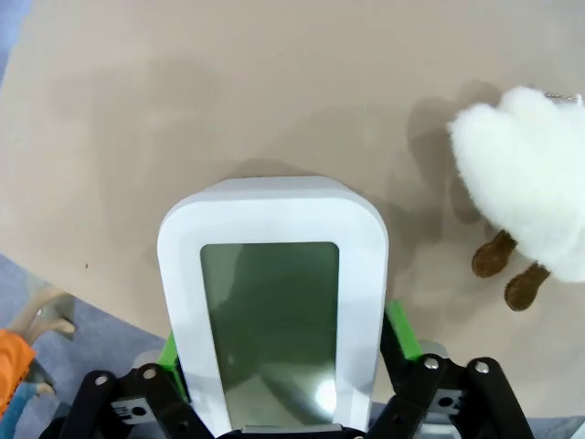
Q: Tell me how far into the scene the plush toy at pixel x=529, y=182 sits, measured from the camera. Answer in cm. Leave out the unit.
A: 9
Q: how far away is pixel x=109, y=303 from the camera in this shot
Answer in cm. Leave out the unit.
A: 15
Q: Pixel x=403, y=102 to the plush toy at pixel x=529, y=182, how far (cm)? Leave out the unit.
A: 6
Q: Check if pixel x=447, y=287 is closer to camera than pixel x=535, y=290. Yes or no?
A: No
